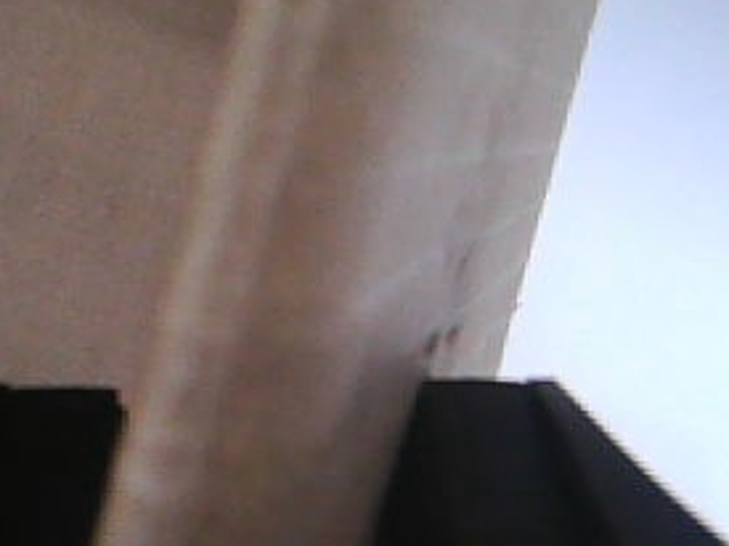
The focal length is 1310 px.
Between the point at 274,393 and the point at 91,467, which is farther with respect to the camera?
the point at 91,467

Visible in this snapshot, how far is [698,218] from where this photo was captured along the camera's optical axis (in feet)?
1.326

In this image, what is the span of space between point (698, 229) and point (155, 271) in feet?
0.550

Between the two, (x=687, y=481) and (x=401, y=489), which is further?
(x=687, y=481)

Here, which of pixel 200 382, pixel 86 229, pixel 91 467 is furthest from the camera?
pixel 86 229

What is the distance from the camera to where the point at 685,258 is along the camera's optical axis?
1.334ft

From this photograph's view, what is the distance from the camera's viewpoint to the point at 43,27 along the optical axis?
328 millimetres

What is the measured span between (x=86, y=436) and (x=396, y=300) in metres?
0.027

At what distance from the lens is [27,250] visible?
33.8 cm

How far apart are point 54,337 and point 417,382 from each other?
0.790ft

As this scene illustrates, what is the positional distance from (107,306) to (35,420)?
23.5cm

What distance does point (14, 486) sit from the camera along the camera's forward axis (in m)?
0.097

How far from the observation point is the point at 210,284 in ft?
0.218

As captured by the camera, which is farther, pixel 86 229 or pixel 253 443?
pixel 86 229

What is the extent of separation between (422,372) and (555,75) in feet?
0.455

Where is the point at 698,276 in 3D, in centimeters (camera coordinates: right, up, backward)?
(10.0, 0.0, -41.0)

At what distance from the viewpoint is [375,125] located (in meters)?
0.076

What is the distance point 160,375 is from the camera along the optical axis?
67 millimetres

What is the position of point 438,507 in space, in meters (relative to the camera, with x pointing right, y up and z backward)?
(0.005, -0.016, -0.094)

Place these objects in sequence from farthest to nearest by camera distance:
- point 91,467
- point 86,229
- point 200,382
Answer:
point 86,229
point 91,467
point 200,382

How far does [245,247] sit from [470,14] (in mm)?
37

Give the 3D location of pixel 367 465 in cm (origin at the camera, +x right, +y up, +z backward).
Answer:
(0.0, -1.3, -9.6)

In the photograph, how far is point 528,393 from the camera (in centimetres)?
10.7
